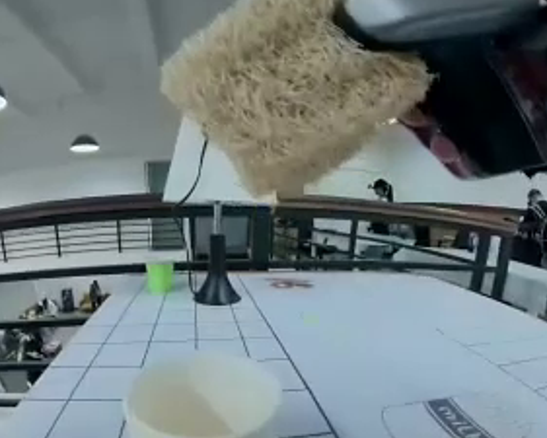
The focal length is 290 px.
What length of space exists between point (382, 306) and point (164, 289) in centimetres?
48.9

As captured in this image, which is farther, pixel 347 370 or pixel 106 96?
pixel 106 96

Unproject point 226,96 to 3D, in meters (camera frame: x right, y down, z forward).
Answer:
(-0.015, -0.044, 0.107)

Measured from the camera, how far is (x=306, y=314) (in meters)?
0.53

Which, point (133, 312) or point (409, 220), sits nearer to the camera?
point (133, 312)

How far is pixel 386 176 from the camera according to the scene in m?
7.71

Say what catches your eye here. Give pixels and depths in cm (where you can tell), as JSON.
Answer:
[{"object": "scrubber", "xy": [285, 71], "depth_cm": 10.9}, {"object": "cup", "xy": [199, 407]}]

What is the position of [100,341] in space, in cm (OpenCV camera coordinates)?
(-24.8, 16.2, 34.8)

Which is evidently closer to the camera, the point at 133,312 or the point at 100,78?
the point at 133,312

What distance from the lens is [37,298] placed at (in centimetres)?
581.3

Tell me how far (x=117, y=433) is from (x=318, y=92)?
0.881ft

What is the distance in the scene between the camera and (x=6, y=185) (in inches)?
201.84

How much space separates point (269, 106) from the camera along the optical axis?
0.11 m

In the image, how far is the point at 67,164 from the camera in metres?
5.63

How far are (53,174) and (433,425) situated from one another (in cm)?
727.2

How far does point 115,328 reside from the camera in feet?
1.32

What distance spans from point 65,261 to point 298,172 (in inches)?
288.49

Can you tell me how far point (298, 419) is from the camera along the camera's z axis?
0.22 metres
